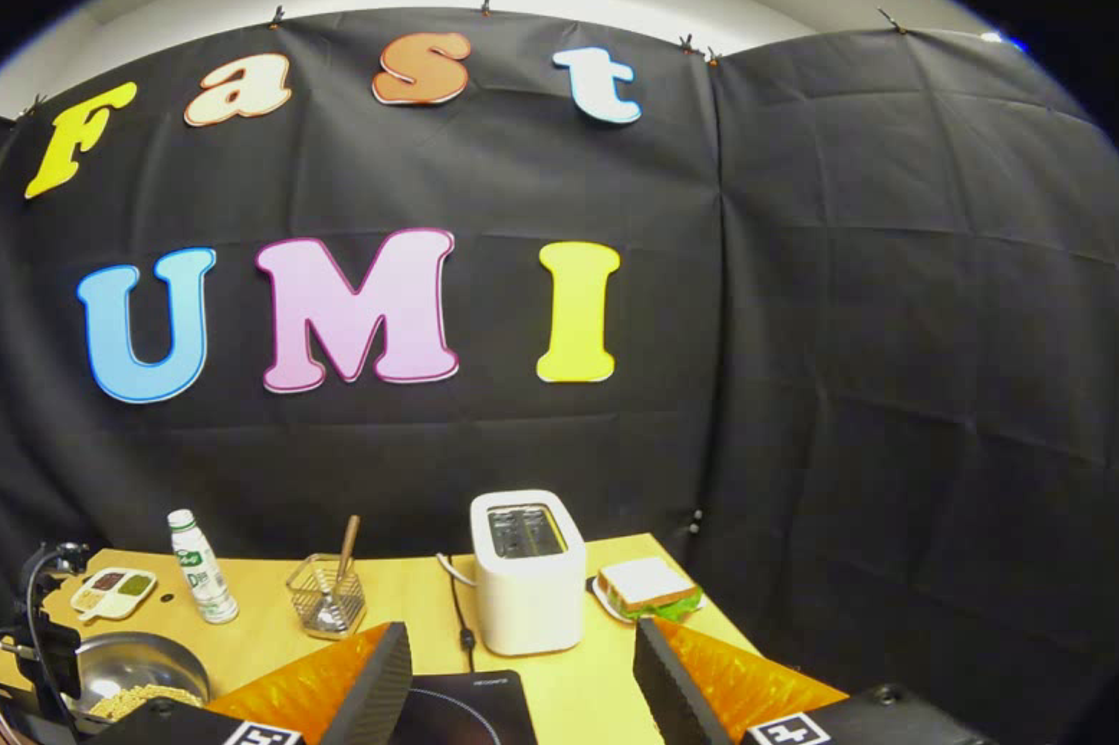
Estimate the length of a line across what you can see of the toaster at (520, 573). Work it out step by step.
True size: about 12.5 cm
Edges: (476, 573), (587, 573)
Apparent size = 587 - 476 = 111 px
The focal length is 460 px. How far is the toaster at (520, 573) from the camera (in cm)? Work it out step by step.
Depth = focal length * true size / apparent size = 460 * 12.5 / 111 = 51.8 cm
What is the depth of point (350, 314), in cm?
82.0
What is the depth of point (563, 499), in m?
1.019
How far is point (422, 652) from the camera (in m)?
0.529
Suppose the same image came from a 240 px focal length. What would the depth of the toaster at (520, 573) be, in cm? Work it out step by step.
Depth = focal length * true size / apparent size = 240 * 12.5 / 111 = 27.0 cm
